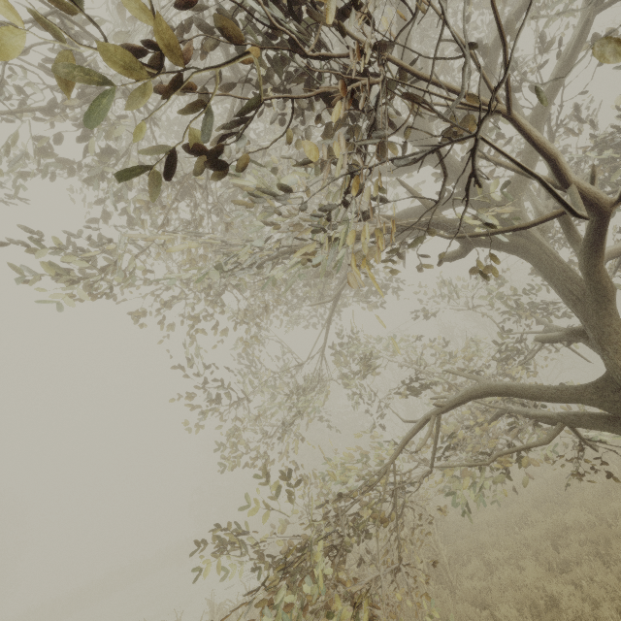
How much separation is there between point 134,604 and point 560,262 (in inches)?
1344

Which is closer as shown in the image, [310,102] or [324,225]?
[310,102]

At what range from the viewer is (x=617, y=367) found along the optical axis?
3688 millimetres

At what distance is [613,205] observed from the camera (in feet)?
9.29

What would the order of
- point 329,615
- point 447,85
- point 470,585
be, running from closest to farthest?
point 447,85 < point 329,615 < point 470,585

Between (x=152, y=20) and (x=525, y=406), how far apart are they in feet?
23.9

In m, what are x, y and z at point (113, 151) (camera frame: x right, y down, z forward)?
(-2.74, -2.20, 4.30)

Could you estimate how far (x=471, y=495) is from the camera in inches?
209

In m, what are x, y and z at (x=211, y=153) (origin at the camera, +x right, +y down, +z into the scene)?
(-0.54, -0.85, 1.69)

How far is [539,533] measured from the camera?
26.8ft

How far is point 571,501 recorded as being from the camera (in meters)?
8.93

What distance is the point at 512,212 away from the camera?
474 centimetres

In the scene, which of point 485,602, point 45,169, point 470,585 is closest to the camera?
point 45,169

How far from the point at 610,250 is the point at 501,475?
397 centimetres

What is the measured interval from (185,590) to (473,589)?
2310cm

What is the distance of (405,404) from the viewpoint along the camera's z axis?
22719 mm

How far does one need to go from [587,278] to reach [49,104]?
6.56 meters

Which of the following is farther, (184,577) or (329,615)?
(184,577)

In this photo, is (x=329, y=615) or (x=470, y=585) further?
(x=470, y=585)

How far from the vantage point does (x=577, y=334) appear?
176 inches

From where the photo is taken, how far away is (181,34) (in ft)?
7.54
